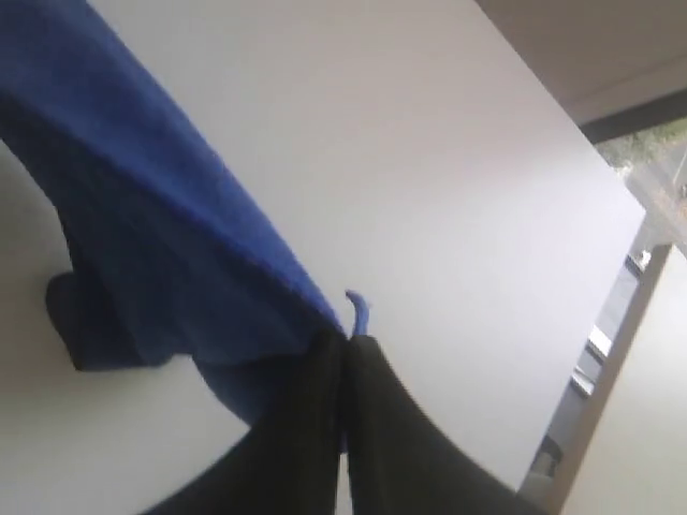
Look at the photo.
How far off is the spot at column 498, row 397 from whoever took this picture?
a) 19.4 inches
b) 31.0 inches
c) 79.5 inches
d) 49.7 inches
a)
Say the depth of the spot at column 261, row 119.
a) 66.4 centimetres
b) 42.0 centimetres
b)
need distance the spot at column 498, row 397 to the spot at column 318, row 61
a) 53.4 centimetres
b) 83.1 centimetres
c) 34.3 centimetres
c)
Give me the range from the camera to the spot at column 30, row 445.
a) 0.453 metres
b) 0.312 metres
b)
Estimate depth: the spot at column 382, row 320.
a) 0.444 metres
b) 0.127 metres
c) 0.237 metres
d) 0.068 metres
a)
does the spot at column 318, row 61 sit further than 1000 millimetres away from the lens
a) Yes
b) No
b)
